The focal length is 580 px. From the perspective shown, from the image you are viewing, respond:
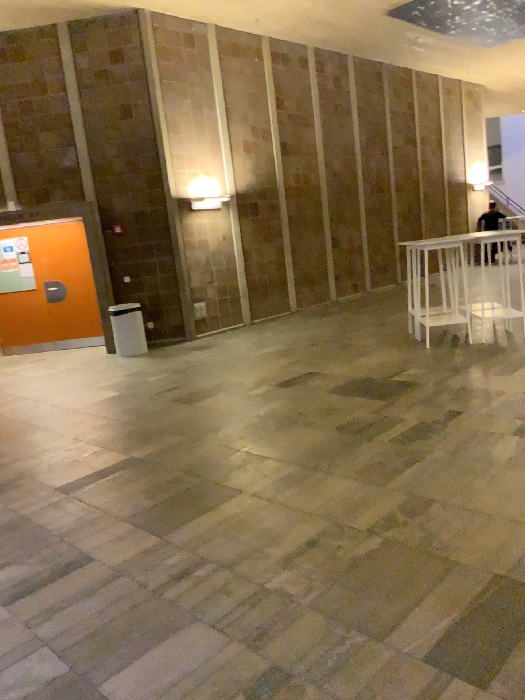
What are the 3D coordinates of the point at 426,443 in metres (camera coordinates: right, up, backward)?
(1.06, -0.65, -3.74)

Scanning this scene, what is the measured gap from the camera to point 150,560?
2744mm

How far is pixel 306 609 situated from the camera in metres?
2.25

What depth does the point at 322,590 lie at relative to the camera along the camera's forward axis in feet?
7.72

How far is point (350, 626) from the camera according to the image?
213 cm

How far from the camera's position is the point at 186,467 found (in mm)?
3812

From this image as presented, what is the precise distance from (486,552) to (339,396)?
251cm

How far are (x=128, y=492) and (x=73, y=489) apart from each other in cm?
40

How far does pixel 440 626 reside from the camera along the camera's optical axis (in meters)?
2.07

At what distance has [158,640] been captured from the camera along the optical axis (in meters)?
2.18

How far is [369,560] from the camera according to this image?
2.52 metres

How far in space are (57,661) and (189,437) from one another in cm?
229

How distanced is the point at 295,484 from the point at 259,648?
1351 millimetres

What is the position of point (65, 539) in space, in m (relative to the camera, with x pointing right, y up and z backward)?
(-1.03, -1.03, -3.05)

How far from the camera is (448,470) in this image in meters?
3.30

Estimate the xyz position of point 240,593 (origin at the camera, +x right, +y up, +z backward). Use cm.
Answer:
(-9, -104, -241)
